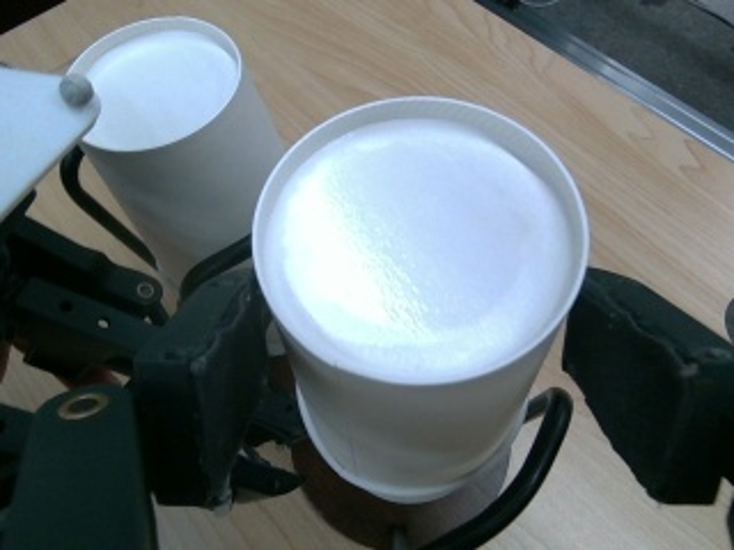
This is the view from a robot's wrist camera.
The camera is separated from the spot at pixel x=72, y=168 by 18.5 cm.
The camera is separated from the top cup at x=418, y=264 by 8.5 cm.
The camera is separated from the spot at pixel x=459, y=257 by 8.5 cm.
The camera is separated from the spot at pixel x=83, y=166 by 34.7 cm.
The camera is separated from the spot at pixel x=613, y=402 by 8.1 cm.
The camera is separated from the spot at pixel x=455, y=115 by 9.5 cm.
